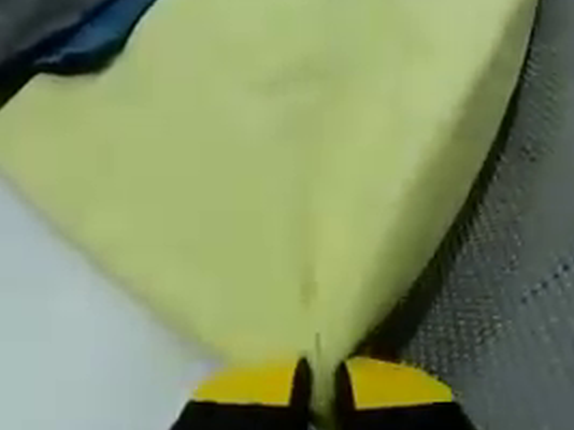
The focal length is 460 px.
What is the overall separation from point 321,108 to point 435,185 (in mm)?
62

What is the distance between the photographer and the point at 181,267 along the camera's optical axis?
160 millimetres

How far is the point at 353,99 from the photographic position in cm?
18.3

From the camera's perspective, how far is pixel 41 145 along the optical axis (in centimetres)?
18.5

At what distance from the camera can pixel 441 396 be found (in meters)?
0.091

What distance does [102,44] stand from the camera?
0.669 feet

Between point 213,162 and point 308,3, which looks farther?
point 308,3

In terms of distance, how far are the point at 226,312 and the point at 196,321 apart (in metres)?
0.013

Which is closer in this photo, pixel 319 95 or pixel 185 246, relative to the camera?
pixel 185 246

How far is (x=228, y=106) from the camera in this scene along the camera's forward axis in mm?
192

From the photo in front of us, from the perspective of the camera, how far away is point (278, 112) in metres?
0.186

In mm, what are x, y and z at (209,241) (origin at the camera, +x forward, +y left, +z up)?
(162, 28, -10)

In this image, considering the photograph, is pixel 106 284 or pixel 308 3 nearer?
pixel 106 284

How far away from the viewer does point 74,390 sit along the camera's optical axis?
0.147 meters

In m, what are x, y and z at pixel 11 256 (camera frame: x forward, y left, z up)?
(0.166, 0.116, -0.020)

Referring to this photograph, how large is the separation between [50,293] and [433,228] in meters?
0.145

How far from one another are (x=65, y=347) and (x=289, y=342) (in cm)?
8.7
